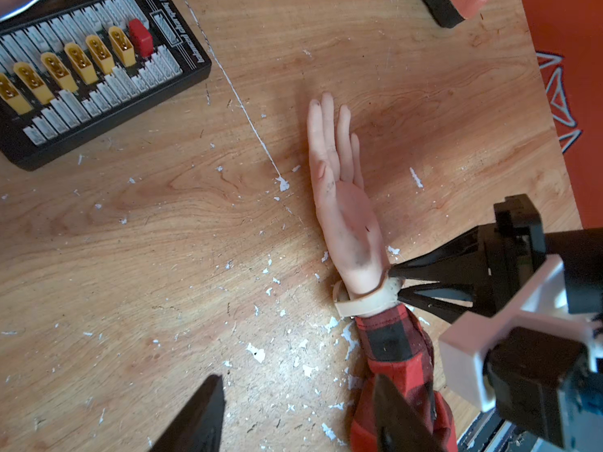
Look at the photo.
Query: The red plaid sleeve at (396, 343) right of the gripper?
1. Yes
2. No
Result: 1.
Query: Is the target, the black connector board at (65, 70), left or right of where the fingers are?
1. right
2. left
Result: 2.
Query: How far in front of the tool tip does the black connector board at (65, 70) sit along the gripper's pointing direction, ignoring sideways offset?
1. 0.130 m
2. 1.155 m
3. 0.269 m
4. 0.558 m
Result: 1.
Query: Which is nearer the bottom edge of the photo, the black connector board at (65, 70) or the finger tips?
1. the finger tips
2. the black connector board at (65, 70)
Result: 1.
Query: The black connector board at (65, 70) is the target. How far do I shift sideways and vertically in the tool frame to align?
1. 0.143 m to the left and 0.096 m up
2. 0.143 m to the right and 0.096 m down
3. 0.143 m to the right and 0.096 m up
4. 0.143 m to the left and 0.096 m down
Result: 1.
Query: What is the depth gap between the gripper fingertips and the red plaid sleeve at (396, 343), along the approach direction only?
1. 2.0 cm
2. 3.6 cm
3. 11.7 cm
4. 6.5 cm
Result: 3.
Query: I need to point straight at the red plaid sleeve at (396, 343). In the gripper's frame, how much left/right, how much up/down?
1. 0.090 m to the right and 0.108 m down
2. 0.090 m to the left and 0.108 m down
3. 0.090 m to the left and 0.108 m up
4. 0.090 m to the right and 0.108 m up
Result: 1.
